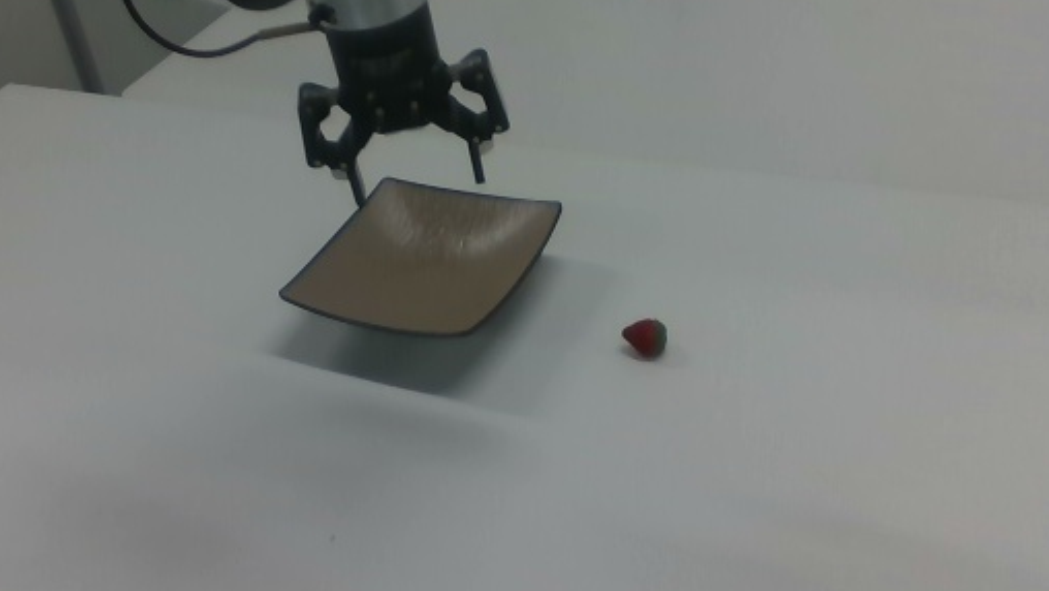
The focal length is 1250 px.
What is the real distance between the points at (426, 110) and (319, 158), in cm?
9.0
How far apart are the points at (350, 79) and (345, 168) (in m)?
0.089
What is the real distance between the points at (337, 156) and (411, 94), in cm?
7.7
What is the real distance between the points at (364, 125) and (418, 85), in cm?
4.9
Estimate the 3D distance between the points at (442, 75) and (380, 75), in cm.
5.5
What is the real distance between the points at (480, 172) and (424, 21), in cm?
14.0
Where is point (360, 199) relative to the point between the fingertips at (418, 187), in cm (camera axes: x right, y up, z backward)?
-4.4, -0.9, 0.8
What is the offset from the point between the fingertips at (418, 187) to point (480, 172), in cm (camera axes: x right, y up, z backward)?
4.6, 1.1, 2.0
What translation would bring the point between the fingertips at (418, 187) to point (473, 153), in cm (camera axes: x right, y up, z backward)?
4.1, 2.4, 3.1
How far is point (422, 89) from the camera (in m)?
0.890
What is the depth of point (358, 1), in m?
0.808
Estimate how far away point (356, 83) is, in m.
0.862
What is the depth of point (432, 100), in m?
0.896
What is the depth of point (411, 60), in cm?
85.1
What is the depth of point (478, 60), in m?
0.888
